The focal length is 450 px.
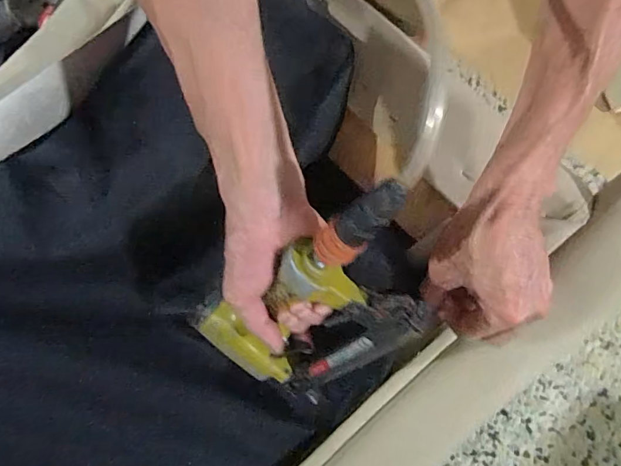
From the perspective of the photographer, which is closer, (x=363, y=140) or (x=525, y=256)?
(x=525, y=256)

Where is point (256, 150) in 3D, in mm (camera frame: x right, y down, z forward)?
(-38, -57, 312)

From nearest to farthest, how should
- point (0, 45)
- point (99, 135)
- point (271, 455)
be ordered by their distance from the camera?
point (271, 455) → point (99, 135) → point (0, 45)

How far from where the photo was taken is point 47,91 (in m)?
0.47

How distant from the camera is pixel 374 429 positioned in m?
0.41

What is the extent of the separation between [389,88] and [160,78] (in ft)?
0.80

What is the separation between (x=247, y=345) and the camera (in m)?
0.40

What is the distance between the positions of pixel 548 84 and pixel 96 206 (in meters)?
0.43

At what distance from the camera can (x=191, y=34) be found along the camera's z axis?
0.958ft

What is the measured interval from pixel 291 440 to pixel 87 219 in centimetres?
30.8

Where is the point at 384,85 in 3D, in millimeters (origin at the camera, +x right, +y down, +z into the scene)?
(69, -137, 423)

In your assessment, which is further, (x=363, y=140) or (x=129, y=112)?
(x=129, y=112)

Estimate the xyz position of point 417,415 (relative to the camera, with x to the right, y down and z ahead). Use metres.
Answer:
(0.095, 0.163, 0.407)

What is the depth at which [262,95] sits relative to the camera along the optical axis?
0.31 metres

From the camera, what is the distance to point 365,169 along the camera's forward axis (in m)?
0.43

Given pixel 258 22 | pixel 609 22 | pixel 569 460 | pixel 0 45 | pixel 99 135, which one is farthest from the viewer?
pixel 0 45

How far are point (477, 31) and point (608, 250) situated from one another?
116.6 centimetres

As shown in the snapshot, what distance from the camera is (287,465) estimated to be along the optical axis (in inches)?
16.59

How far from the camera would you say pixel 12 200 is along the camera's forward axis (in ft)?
1.55

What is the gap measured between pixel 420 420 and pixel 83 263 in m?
0.37

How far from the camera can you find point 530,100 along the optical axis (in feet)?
0.98

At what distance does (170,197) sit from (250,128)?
21.3 cm

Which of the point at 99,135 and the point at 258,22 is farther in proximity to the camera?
the point at 99,135
